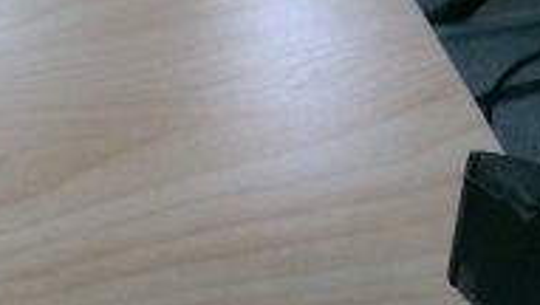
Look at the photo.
Operator: I'm checking: point x=111, y=286 further than 98 mm from the camera?
a: No
b: Yes
Robot: b: Yes
Operator: Estimate the distance from the camera to point x=125, y=238.
a: 382 mm
b: 108 mm
c: 251 mm
d: 164 mm
Robot: d: 164 mm
Operator: If you measured straight from point x=433, y=105 to point x=425, y=289 with a ruler, what would you get?
a: 123 mm
b: 226 mm
c: 67 mm
d: 416 mm
Robot: c: 67 mm
Operator: Camera-to-point x=366, y=66 range?
a: 213 mm
b: 465 mm
Robot: a: 213 mm
Operator: please estimate depth for point x=433, y=105
a: 129 mm
b: 196 mm
c: 85 mm
Robot: b: 196 mm
